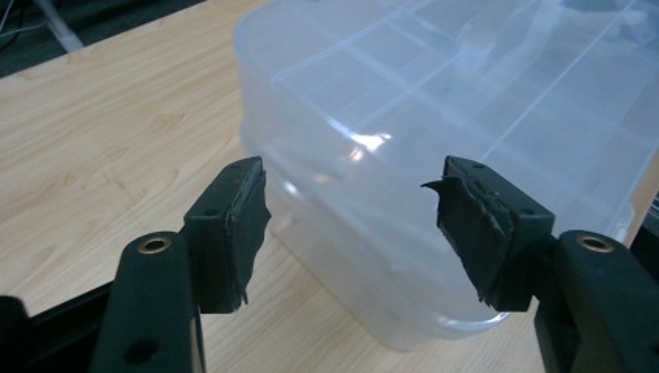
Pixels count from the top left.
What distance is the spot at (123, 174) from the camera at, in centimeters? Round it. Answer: Around 33 centimeters.
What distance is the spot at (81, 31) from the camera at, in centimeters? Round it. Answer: Around 145 centimeters.
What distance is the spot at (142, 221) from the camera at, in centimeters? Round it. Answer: Around 30 centimeters.
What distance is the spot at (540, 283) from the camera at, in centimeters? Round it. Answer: Around 8 centimeters.
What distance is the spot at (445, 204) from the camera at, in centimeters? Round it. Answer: Around 11 centimeters.
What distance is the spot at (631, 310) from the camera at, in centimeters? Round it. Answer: Around 5 centimeters.
